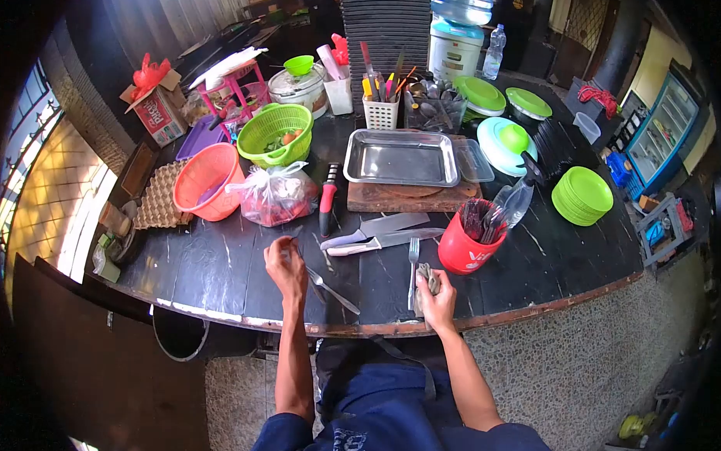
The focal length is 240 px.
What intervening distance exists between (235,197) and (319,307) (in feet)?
1.339

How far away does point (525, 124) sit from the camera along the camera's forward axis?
0.717 m

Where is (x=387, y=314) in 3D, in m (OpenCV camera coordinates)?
(0.061, 0.202, 0.509)

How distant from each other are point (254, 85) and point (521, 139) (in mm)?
980

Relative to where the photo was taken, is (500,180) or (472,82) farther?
(472,82)

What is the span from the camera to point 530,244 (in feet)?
1.811

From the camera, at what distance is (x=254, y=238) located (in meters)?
0.631

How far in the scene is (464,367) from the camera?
38.9 cm

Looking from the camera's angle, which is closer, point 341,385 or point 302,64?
point 341,385

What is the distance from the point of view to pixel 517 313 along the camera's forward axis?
1.564ft

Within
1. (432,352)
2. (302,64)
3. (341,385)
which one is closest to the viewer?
(341,385)

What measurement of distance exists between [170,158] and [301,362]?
3.614 feet

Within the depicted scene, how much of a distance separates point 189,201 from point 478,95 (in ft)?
3.560

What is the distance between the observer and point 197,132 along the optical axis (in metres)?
0.914

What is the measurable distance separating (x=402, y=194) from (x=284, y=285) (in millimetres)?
356

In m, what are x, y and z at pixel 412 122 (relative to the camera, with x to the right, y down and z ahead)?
(0.169, -0.338, 0.713)

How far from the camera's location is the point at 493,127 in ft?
2.146

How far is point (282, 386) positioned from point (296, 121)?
2.570ft

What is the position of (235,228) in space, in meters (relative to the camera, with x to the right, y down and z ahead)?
(-0.380, 0.010, 0.651)

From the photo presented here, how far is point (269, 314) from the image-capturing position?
0.526 metres

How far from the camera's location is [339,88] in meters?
0.717

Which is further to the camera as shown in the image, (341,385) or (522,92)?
(522,92)

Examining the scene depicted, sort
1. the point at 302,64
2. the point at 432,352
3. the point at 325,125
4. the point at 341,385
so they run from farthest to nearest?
1. the point at 325,125
2. the point at 302,64
3. the point at 432,352
4. the point at 341,385
